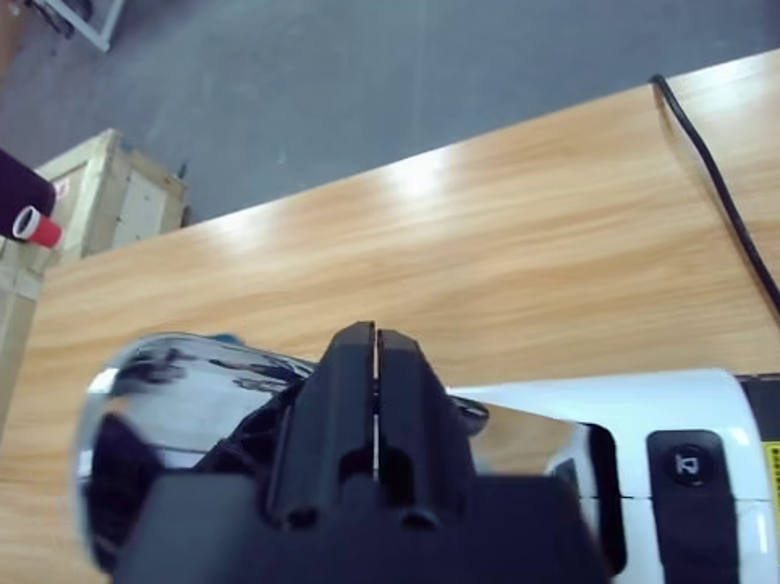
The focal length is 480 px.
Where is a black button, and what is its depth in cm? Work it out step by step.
Pixel: (690, 461)
Edge pixels: (688, 444), (688, 486)
Apparent size = 486 - 444 = 42 px
True size ~ 1.3 cm
Depth = focal length * true size / apparent size = 480 * 1.3 / 42 = 14.9 cm
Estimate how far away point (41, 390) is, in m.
0.764
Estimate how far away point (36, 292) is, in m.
1.110
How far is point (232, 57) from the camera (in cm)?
224.5
